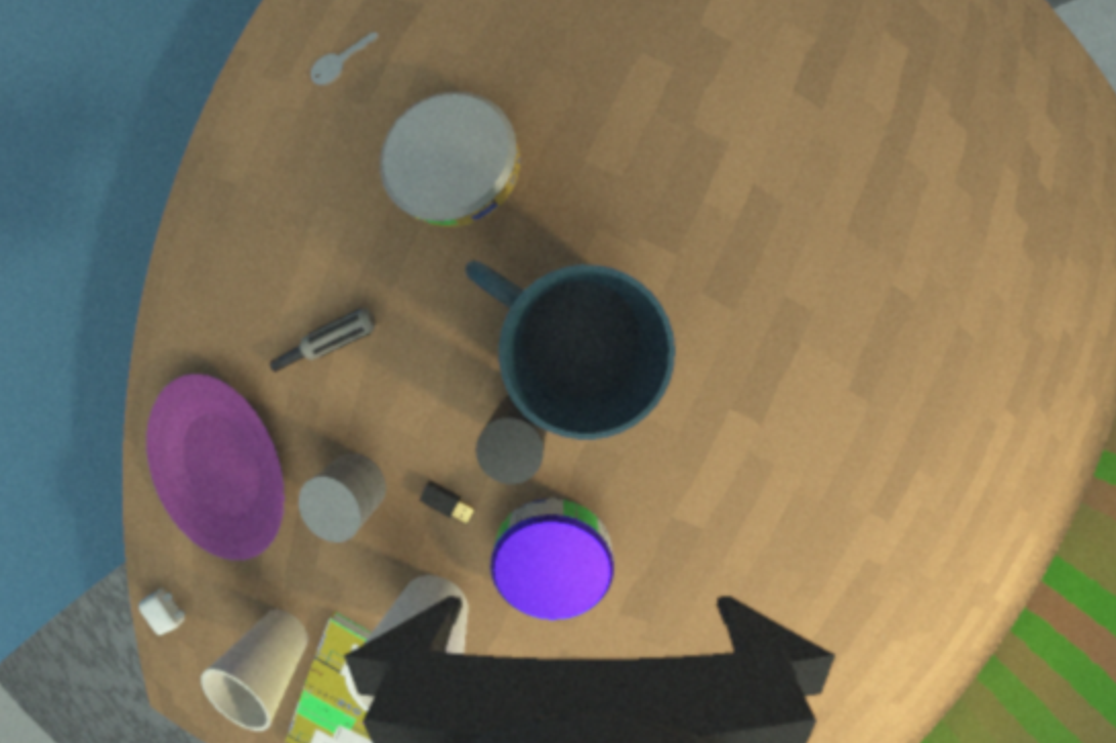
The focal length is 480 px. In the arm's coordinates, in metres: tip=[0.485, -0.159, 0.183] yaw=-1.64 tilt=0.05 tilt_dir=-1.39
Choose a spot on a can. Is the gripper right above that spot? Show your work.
Can: at (551, 559)
Going straight down, the gripper lands at: (578, 475)
Offset right in the picture ≈ -0.019 m
Offset up in the picture ≈ -0.047 m
Picture right, in the arm's axes = (cos(yaw), sin(yaw)) = (cos(-1.64), sin(-1.64)) = (-0.069, -0.998)
Picture up, in the arm's axes = (-sin(yaw), cos(yaw)) = (0.998, -0.069)
Move = offset right · picture right + offset up · picture up = -0.019 · (-0.069, -0.998) + (-0.047) · (0.998, -0.069) = (-0.046, 0.022) m
Target = tip + move = (0.485, -0.159) + (-0.046, 0.022) = (0.439, -0.137) m
Distance to move = √((-0.046)² + 0.022²) = 0.051 m
Lined up (within 0.02 m)? 0.051 ≥ 0.02, so no
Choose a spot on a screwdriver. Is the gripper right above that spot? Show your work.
Screwdriver: at (328, 338)
Going straight down, the gripper lands at: (578, 475)
Offset right in the picture ≈ -0.165 m
Offset up in the picture ≈ 0.101 m
Picture right, in the arm's axes = (cos(yaw), sin(yaw)) = (cos(-1.64), sin(-1.64)) = (-0.069, -0.998)
Picture up, in the arm's axes = (-sin(yaw), cos(yaw)) = (0.998, -0.069)
Move = offset right · picture right + offset up · picture up = -0.165 · (-0.069, -0.998) + 0.101 · (0.998, -0.069) = (0.112, 0.158) m
Target = tip + move = (0.485, -0.159) + (0.112, 0.158) = (0.597, -0.001) m
Distance to move = √(0.112² + 0.158²) = 0.194 m
Lined up (within 0.02 m)? 0.194 ≥ 0.02, so no
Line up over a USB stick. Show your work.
USB stick: at (445, 502)
Going straight down, the gripper lands at: (578, 475)
Offset right in the picture ≈ -0.093 m
Offset up in the picture ≈ -0.016 m
Picture right, in the arm's axes = (cos(yaw), sin(yaw)) = (cos(-1.64), sin(-1.64)) = (-0.069, -0.998)
Picture up, in the arm's axes = (-sin(yaw), cos(yaw)) = (0.998, -0.069)
Move = offset right · picture right + offset up · picture up = -0.093 · (-0.069, -0.998) + (-0.016) · (0.998, -0.069) = (-0.010, 0.094) m
Target = tip + move = (0.485, -0.159) + (-0.010, 0.094) = (0.475, -0.065) m
Distance to move = √((-0.010)² + 0.094²) = 0.095 m
Lined up before the move (within 0.02 m)? 0.095 ≥ 0.02, so no
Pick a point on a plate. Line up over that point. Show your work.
Plate: at (216, 467)
Going straight down, the gripper lands at: (578, 475)
Offset right in the picture ≈ -0.300 m
Offset up in the picture ≈ 0.004 m
Picture right, in the arm's axes = (cos(yaw), sin(yaw)) = (cos(-1.64), sin(-1.64)) = (-0.069, -0.998)
Picture up, in the arm's axes = (-sin(yaw), cos(yaw)) = (0.998, -0.069)
Move = offset right · picture right + offset up · picture up = -0.300 · (-0.069, -0.998) + 0.004 · (0.998, -0.069) = (0.025, 0.299) m
Target = tip + move = (0.485, -0.159) + (0.025, 0.299) = (0.510, 0.140) m
Distance to move = √(0.025² + 0.299²) = 0.300 m
Lined up before the move (within 0.02 m)? 0.300 ≥ 0.02, so no
